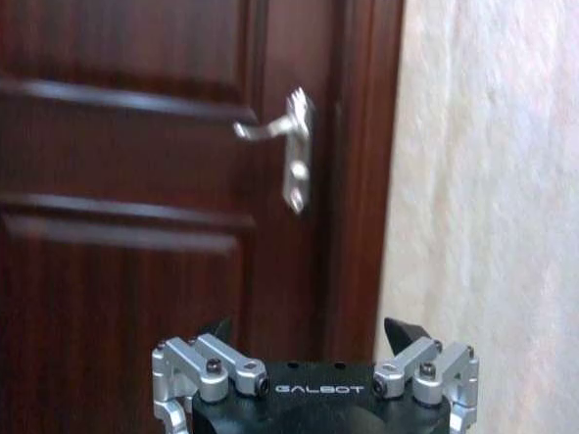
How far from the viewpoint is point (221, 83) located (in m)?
0.538

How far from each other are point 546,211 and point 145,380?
69.1cm

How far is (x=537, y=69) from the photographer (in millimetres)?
467

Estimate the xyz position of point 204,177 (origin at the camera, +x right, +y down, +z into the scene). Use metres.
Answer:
(-0.146, -0.050, 0.546)

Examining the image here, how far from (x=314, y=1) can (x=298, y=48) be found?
0.212ft

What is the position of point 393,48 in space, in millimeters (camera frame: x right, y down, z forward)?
(142, -173, 435)

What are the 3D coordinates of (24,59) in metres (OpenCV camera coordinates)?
(-0.427, -0.190, 0.517)

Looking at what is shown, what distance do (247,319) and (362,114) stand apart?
328 mm

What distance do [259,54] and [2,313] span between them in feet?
1.787

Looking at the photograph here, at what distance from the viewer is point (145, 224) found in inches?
21.46

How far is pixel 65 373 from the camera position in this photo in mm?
557

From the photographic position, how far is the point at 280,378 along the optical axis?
0.137m

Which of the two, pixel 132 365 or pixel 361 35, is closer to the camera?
pixel 361 35

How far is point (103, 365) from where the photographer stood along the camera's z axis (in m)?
0.560

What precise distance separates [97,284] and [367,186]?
0.467m

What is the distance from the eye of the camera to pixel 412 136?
462mm

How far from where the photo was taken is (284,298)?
0.568 meters

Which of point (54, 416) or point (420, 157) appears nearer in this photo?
point (420, 157)

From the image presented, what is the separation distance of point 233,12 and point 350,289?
0.386m

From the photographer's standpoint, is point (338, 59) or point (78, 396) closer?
point (338, 59)

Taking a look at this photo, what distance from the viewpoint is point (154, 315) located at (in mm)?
559
